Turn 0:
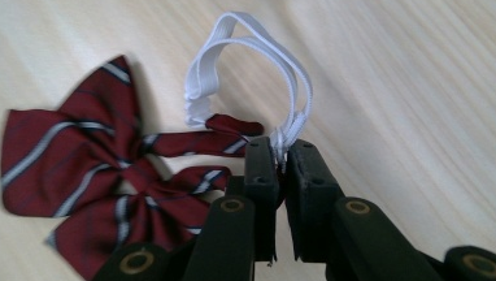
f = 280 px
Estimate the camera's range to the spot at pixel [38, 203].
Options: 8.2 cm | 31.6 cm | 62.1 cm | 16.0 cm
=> 16.0 cm
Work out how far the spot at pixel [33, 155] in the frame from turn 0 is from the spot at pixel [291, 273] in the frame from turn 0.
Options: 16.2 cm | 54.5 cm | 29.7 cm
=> 16.2 cm
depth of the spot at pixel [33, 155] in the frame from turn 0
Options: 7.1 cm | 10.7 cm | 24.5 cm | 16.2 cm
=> 16.2 cm
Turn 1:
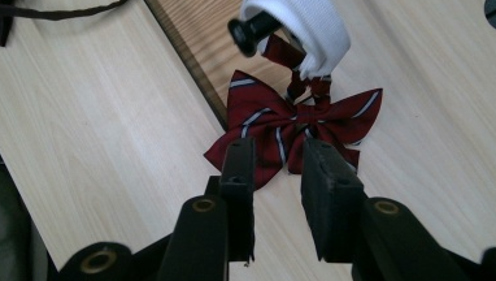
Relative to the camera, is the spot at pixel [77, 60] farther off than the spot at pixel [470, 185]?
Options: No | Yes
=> Yes
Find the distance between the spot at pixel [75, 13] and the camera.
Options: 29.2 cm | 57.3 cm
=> 29.2 cm
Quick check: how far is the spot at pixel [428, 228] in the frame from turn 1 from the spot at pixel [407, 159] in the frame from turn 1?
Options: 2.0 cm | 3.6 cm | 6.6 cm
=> 6.6 cm
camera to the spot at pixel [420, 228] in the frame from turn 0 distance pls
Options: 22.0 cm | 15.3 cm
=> 15.3 cm
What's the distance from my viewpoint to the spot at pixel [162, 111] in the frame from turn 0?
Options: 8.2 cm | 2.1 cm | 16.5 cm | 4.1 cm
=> 16.5 cm
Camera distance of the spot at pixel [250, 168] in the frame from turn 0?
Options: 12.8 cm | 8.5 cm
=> 8.5 cm
